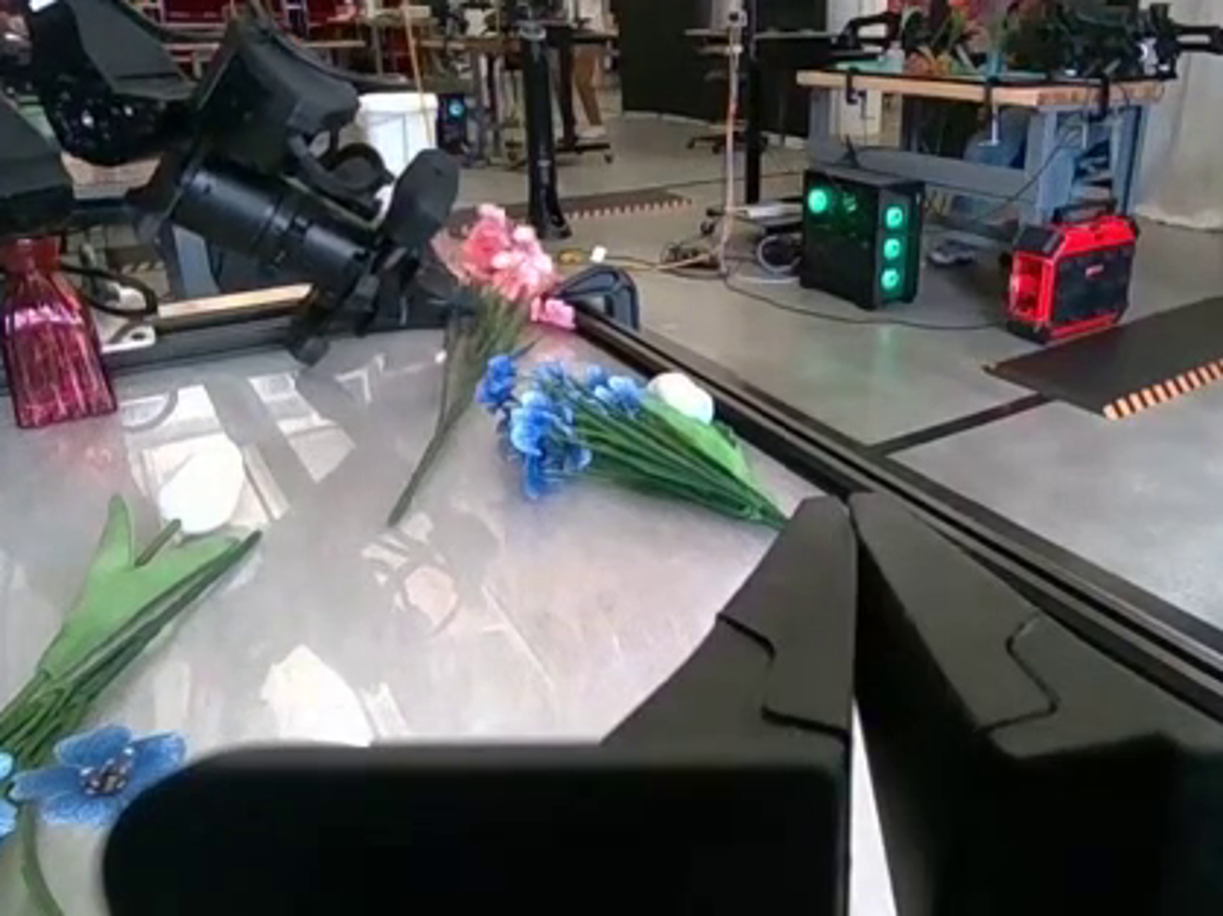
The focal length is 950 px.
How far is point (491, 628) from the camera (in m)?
0.383
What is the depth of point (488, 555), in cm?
43.6
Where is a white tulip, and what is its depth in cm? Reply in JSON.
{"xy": [669, 386], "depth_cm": 54.3}
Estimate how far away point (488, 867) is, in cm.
3.4
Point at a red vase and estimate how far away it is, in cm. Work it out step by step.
Pixel: (48, 348)
Edge pixels: (28, 240), (67, 417)
Size in the image = sqrt((67 - 28)^2 + (417 - 240)^2) = 181 px
Real size ≈ 11.8 cm
Depth = focal length * real size / size in the image = 950 * 11.8 / 181 = 61.9 cm
